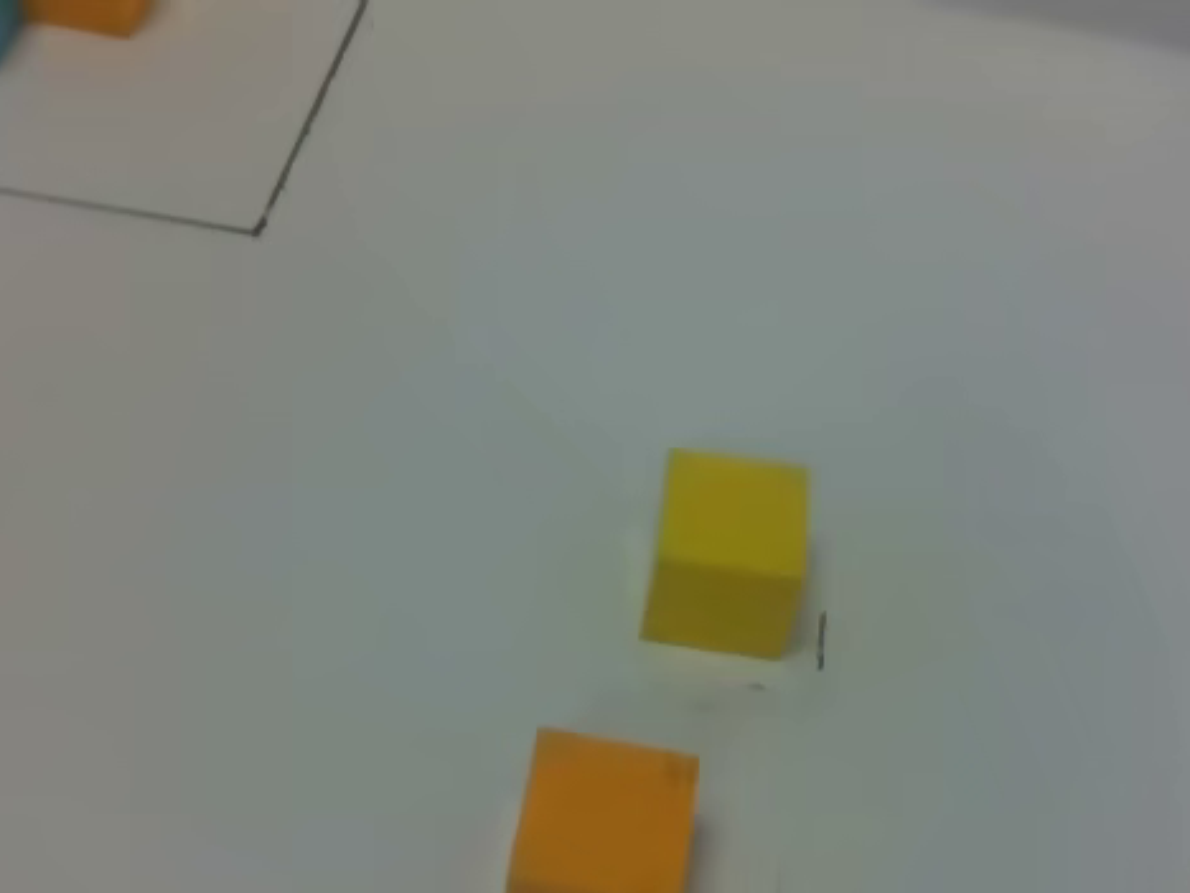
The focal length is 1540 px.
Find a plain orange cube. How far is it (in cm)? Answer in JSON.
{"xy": [603, 833], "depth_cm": 35.5}
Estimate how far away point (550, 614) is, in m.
0.44
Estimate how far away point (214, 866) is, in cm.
37.8
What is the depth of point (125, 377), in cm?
47.5
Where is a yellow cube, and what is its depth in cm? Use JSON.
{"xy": [733, 533], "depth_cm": 41.4}
